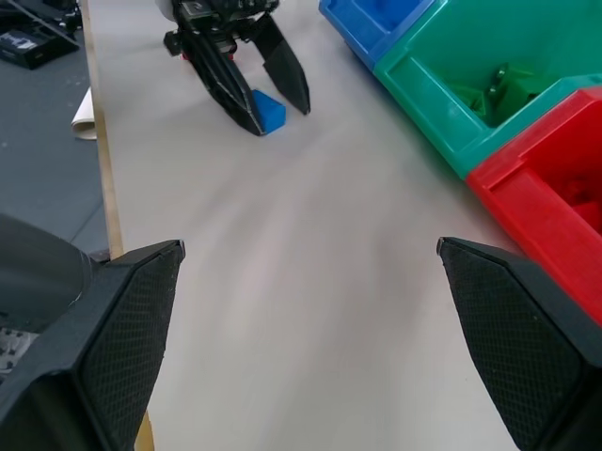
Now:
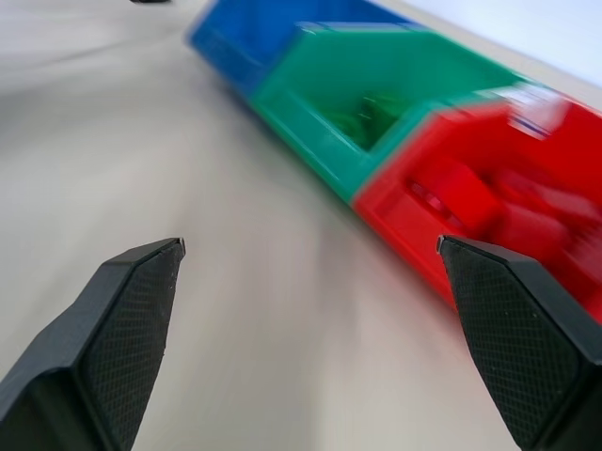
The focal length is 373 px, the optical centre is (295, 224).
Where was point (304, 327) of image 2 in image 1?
[400, 290]
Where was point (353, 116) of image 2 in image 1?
[481, 89]
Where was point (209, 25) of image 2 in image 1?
out of view
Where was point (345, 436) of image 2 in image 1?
[426, 393]
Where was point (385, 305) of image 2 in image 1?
hidden
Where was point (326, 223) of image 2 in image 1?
[437, 197]
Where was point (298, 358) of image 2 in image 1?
[391, 316]
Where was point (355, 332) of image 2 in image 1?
[450, 304]
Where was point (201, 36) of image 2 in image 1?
[334, 2]
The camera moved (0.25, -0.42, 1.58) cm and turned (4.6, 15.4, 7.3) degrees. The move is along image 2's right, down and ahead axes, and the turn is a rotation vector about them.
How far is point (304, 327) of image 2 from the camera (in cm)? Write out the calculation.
Same point in image 1: (400, 290)
Lens distortion: small
Without the rotation = (400, 290) rotated by (-4.6, -15.4, -7.3) degrees = (307, 311)
Disparity in y = 311 - 327 = -16 px
Pixels from centre = 311 - 224 = 87 px
Depth = (focal length · move down - pixels from centre · move ahead) / disparity = (373 · (-0.42) - 87 · 1.58) / (-16) = (-156.66 - 137.46) / (-16) = -294.12 / (-16) = 18.4 cm
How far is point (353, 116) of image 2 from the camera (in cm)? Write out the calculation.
Same point in image 1: (481, 89)
Lens distortion: small
Without the rotation = (481, 89) rotated by (-4.6, -15.4, -7.3) degrees = (351, 118)
Disparity in x = 351 - 353 = -2 px, too small to triangulate
Estimated depth ≈ 32.6 cm
